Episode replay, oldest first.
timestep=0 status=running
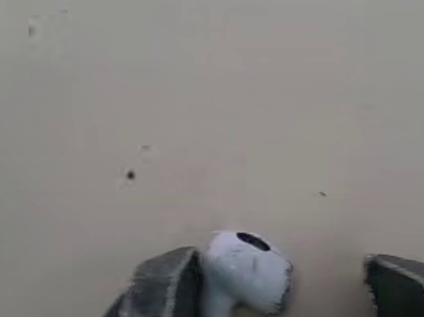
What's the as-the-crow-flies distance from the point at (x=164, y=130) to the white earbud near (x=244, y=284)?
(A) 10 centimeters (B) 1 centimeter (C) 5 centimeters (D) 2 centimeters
(C) 5 centimeters
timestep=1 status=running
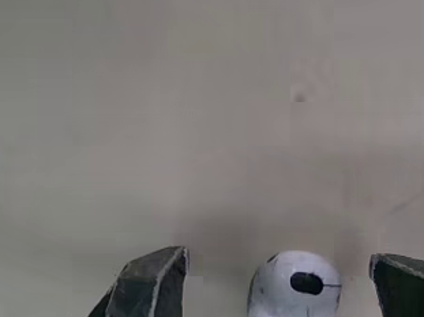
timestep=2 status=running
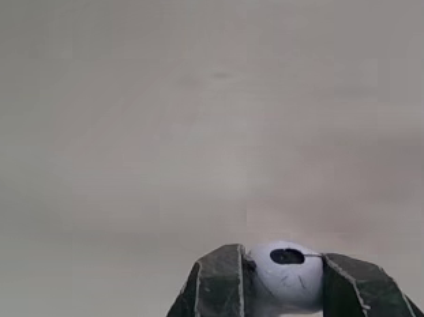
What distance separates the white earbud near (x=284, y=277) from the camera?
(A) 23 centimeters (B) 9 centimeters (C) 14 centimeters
(B) 9 centimeters
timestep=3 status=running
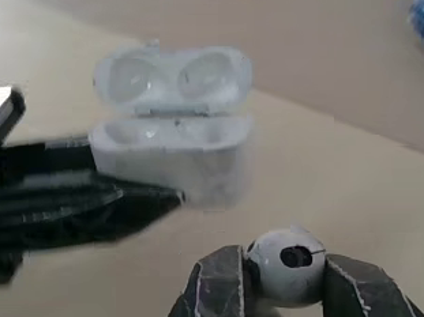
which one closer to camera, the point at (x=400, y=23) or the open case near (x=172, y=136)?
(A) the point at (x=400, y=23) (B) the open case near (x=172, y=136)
(B) the open case near (x=172, y=136)
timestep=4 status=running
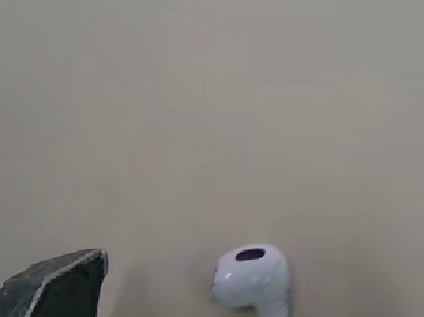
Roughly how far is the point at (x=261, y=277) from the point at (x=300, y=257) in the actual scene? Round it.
1 centimeter
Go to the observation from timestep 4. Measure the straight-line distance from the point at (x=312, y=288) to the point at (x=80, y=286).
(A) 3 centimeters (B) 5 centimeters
(B) 5 centimeters
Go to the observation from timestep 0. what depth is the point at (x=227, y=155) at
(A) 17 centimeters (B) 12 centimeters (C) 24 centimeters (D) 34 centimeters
(B) 12 centimeters
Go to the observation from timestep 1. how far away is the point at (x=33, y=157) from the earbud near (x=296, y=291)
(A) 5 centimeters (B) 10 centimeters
(A) 5 centimeters
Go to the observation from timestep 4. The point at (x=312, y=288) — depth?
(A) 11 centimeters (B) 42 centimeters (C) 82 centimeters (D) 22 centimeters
(A) 11 centimeters
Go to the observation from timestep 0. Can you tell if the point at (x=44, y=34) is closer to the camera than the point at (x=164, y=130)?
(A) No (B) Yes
(A) No
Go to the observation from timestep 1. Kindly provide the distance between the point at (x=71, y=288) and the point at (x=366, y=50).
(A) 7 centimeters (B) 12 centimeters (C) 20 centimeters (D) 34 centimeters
(A) 7 centimeters
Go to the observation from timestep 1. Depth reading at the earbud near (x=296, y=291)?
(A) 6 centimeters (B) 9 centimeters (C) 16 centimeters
(B) 9 centimeters
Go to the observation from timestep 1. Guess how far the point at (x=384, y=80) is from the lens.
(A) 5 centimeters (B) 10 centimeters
(B) 10 centimeters
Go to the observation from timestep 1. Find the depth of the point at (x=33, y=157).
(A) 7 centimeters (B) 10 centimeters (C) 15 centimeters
(B) 10 centimeters
